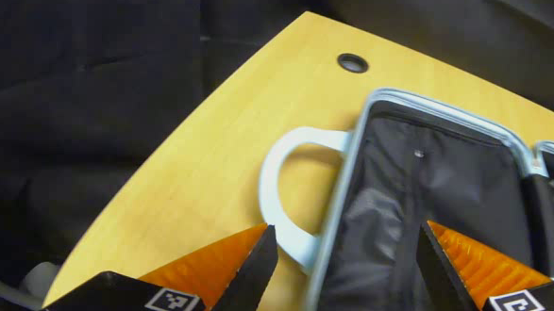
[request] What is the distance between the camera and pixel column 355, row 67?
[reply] ~43.7 centimetres
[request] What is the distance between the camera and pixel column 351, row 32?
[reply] ~50.5 centimetres
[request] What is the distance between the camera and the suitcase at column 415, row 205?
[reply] ~23.9 centimetres
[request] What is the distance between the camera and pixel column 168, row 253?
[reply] ~23.0 centimetres
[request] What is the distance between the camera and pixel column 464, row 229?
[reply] ~22.5 centimetres
